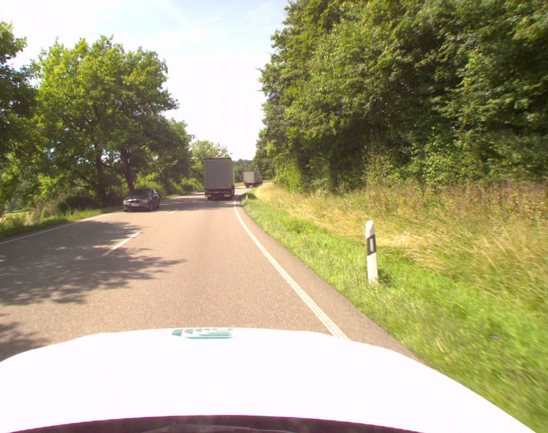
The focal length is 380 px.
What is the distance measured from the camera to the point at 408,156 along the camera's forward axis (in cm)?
1373

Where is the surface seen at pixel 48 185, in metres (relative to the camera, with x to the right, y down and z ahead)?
(-14.35, -1.82, 21.84)

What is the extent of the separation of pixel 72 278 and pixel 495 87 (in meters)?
9.43

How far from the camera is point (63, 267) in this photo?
6692 millimetres

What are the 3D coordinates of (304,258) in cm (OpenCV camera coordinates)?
(51, 81, 800)

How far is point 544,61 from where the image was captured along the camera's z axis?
8121mm

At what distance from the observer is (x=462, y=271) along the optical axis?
6.78 meters

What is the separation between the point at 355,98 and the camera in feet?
47.7

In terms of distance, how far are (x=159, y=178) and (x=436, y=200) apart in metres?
43.3

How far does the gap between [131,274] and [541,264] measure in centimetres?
582

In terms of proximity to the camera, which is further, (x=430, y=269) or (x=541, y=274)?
(x=430, y=269)

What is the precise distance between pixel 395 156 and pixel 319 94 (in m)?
4.48

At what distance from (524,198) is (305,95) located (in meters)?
10.7

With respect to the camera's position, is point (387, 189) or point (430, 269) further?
point (387, 189)

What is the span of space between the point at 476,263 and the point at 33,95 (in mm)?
14681

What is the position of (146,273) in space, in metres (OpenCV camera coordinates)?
(-2.25, 0.99, 6.44)

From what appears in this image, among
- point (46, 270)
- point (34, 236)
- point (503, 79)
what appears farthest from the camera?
point (34, 236)

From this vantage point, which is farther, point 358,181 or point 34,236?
point 358,181

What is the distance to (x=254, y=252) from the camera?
8790 mm

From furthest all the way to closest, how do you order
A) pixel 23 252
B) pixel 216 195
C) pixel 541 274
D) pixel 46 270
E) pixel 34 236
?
1. pixel 216 195
2. pixel 34 236
3. pixel 23 252
4. pixel 46 270
5. pixel 541 274

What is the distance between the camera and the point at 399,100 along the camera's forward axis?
13.0 metres

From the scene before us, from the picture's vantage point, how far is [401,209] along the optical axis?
11.6 meters

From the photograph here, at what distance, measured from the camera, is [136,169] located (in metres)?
42.4
